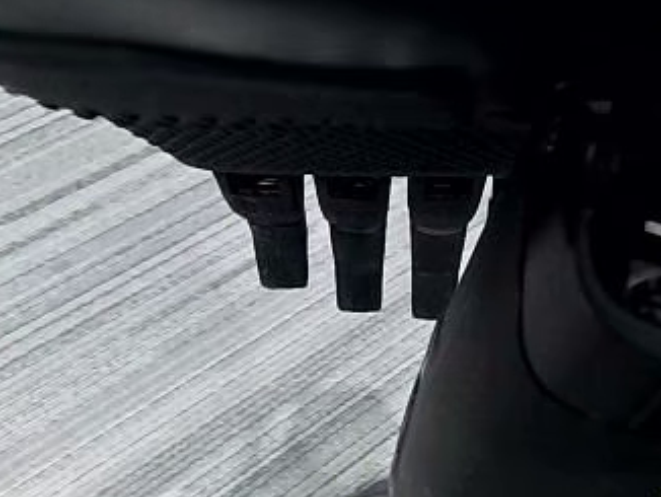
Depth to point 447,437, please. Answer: 7.3cm
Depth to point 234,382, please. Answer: 56.7cm
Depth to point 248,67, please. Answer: 5.8cm
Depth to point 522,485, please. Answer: 6.6cm
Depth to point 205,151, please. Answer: 8.3cm
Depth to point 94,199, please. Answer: 60.8cm
